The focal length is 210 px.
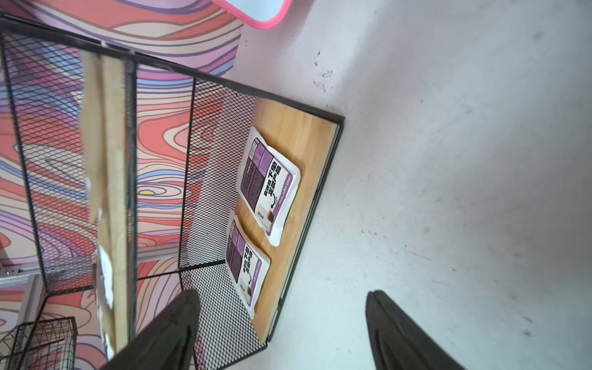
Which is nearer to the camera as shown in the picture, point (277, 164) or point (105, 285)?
point (105, 285)

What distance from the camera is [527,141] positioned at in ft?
0.340

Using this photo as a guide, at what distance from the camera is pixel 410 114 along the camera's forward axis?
148 millimetres

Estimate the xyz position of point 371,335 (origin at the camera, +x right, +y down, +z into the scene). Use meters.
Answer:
(0.038, 0.064, 0.094)

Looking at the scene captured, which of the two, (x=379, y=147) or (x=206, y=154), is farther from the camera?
(x=206, y=154)

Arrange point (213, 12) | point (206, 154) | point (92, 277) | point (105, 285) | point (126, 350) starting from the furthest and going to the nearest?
point (92, 277)
point (206, 154)
point (213, 12)
point (105, 285)
point (126, 350)

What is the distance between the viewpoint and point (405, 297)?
0.485 feet

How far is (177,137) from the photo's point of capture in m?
0.494

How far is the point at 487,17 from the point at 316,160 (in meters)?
0.140

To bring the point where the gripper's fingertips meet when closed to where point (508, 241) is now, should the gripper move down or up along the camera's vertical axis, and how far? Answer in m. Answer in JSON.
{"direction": "up", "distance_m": 0.023}

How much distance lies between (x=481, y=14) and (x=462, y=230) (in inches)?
4.61

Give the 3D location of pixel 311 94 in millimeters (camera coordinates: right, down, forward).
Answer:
(27, -94, 230)

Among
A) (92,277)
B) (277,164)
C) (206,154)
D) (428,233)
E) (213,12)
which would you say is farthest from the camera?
(92,277)

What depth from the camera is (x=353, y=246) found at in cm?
18.4

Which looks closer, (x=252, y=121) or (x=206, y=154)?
(x=252, y=121)

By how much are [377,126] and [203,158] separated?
488mm

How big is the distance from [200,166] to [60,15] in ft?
1.100

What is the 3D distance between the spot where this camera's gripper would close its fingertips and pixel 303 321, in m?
0.173

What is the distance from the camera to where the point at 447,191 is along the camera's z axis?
0.130m

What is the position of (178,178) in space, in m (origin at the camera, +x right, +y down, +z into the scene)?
(-0.298, -0.015, 0.569)

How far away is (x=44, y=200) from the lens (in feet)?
1.558

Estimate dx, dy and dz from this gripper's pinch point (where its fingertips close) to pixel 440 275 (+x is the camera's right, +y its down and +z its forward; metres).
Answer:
(0.097, 0.004, 0.037)

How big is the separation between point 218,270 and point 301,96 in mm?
307

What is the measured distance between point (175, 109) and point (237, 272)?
34.9 centimetres

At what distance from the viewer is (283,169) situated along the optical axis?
0.789 feet

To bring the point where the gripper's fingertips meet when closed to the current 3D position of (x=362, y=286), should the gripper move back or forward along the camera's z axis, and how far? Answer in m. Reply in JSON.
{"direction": "forward", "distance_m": 0.080}

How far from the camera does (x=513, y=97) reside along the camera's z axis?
10.8cm
